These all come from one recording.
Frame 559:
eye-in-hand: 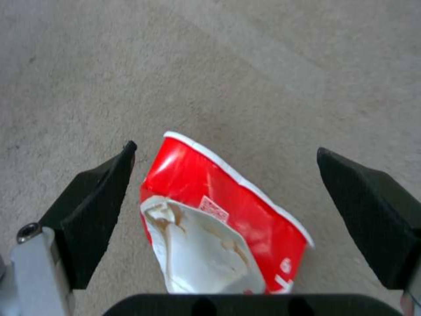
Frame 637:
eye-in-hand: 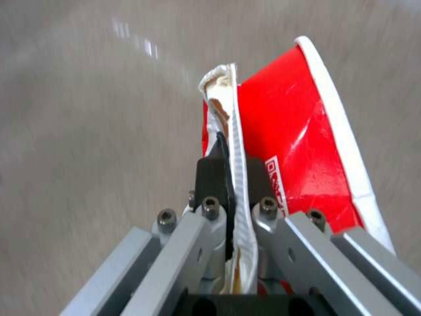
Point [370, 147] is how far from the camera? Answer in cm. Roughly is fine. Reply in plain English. Maybe 31 centimetres.
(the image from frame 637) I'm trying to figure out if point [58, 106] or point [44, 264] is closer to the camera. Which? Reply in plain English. Closer: point [44, 264]
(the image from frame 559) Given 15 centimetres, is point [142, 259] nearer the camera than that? No.
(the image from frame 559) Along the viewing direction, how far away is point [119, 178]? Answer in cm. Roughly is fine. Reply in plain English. That's 10 centimetres.
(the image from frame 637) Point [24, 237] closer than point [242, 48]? Yes.
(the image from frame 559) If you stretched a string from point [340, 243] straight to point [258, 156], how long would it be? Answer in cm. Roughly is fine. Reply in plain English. 10 centimetres
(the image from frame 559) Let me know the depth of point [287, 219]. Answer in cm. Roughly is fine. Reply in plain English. I'd estimate 19 centimetres.
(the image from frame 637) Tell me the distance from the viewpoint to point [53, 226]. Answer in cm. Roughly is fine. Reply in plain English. Close to 28 centimetres.
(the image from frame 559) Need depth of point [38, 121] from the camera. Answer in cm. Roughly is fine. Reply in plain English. About 26 centimetres.
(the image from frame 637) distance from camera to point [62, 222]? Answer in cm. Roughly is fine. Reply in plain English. Approximately 28 centimetres.
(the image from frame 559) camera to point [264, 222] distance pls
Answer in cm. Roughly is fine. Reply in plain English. It's 18 centimetres away.
